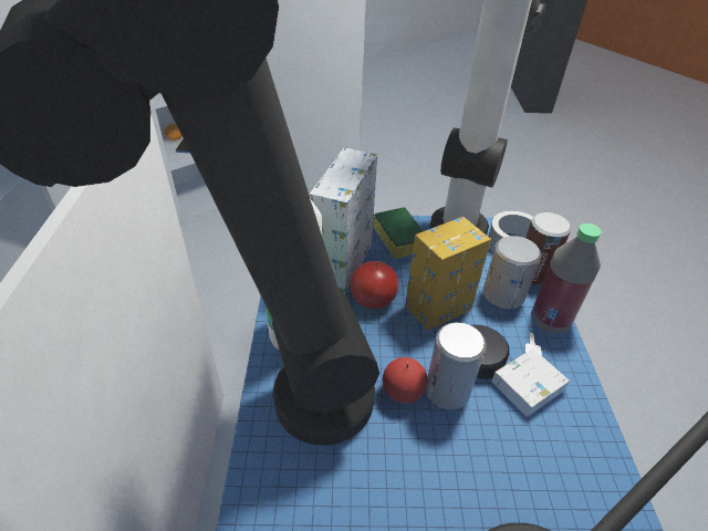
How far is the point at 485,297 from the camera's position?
88.9 cm

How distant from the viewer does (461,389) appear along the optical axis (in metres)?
0.688

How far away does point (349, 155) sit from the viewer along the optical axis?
850 mm

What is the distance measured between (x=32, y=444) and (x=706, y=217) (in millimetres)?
2681

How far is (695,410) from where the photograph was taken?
1565mm

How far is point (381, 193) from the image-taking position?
2390mm

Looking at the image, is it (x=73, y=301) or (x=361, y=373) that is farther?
(x=73, y=301)

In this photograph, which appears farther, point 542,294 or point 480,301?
point 480,301

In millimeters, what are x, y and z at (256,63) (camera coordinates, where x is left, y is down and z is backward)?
(64, -132, -329)

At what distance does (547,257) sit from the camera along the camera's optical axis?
87.0 cm

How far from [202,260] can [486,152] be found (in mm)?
1424

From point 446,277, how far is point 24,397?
22.20 inches

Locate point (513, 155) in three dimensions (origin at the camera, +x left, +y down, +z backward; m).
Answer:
(-0.852, -0.587, -2.687)

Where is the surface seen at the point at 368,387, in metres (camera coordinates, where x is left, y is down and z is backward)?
(-0.019, 0.154, -0.636)

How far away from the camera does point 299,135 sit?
2131 millimetres

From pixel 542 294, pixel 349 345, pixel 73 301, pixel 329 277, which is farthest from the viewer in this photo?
pixel 542 294

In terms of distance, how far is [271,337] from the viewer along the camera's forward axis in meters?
0.795

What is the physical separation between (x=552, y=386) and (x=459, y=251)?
0.236m

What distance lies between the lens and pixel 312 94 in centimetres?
199.2

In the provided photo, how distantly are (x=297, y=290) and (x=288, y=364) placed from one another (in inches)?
5.66

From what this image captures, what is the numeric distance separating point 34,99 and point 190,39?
120 mm

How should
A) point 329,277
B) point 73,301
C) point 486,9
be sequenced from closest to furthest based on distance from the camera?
point 329,277, point 73,301, point 486,9

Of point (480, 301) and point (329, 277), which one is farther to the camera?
point (480, 301)
